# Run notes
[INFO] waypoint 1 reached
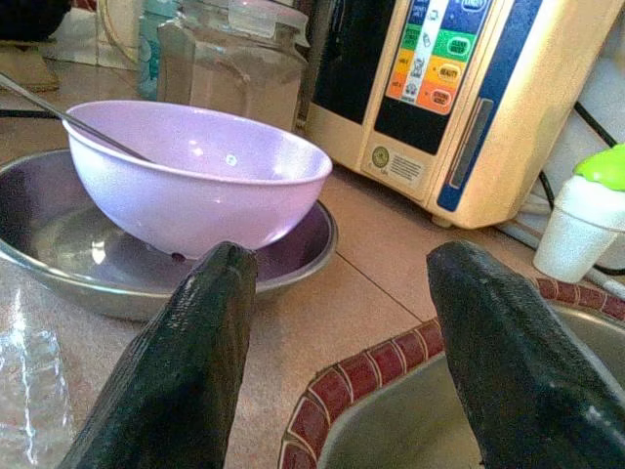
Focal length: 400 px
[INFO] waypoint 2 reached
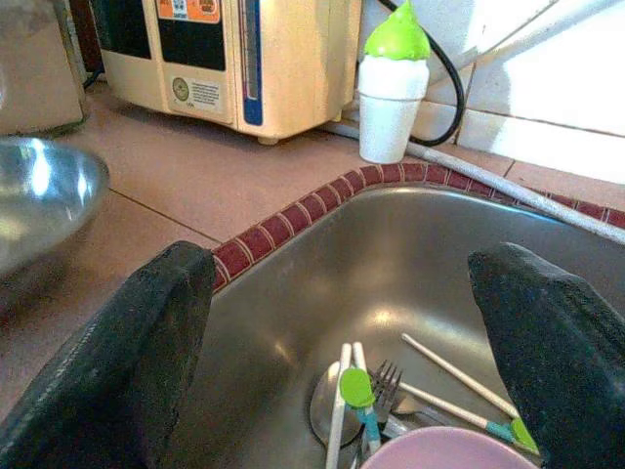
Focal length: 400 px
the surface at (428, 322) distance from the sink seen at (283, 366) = 131mm.
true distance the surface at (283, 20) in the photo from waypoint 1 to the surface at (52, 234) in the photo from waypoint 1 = 244mm.
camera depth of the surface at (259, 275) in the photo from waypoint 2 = 221mm.
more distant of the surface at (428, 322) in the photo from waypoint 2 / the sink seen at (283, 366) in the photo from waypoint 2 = The surface at (428, 322) in the photo from waypoint 2.
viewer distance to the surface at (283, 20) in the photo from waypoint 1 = 327mm.
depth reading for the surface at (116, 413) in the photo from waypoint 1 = 55mm.
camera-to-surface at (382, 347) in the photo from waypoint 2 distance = 323mm.
